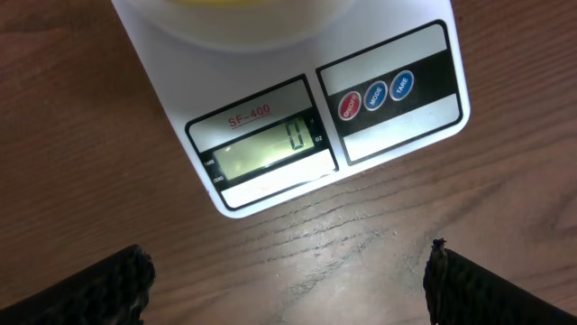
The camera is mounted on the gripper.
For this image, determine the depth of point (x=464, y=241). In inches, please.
7.6in.
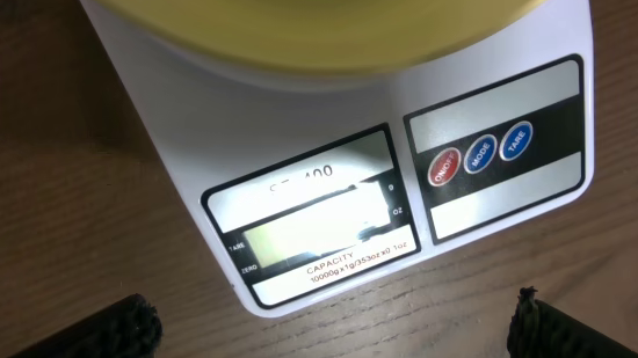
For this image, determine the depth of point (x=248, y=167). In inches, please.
5.0in.
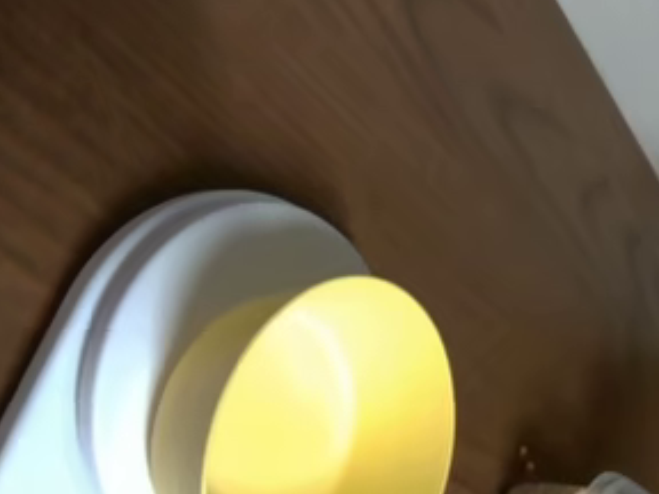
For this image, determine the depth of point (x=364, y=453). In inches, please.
11.7in.
